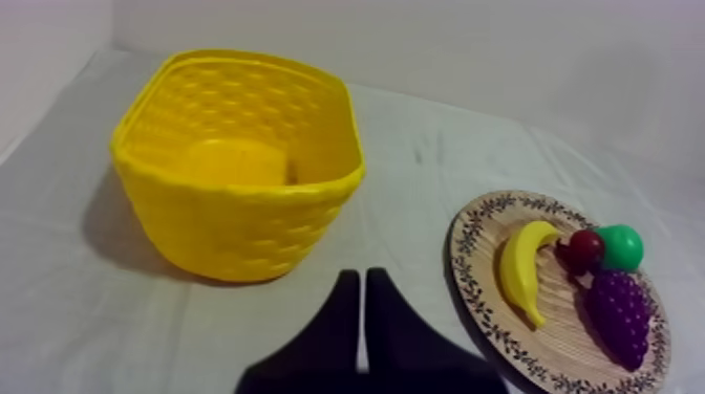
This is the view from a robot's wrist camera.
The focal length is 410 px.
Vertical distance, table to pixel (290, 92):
3.0 inches
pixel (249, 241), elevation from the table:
2.6 inches
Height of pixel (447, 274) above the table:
0.0 inches
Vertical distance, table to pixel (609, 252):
1.6 inches
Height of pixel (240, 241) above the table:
2.6 inches
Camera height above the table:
11.0 inches
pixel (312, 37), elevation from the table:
2.6 inches
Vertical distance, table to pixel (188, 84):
3.1 inches
